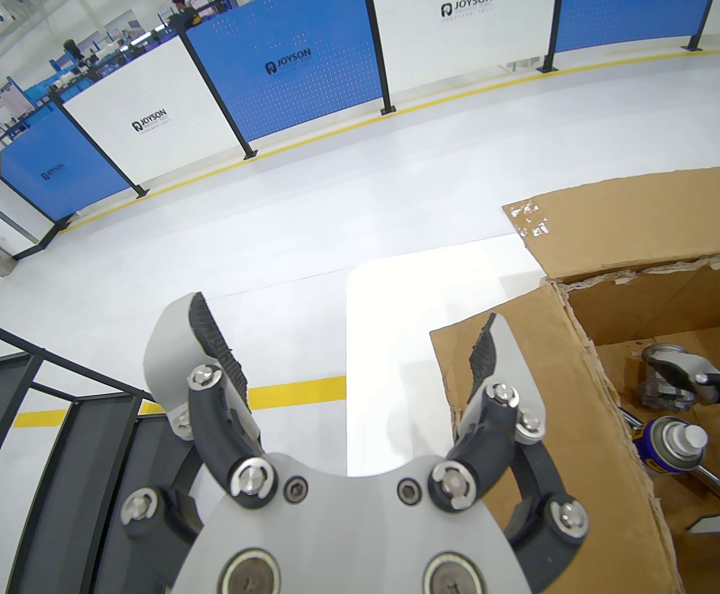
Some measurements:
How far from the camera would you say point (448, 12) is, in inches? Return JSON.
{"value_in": 74.4}
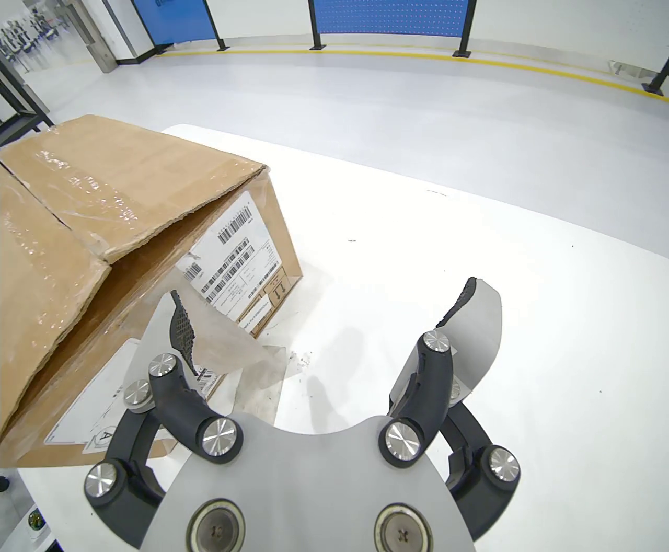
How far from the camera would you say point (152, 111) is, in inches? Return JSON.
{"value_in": 91.0}
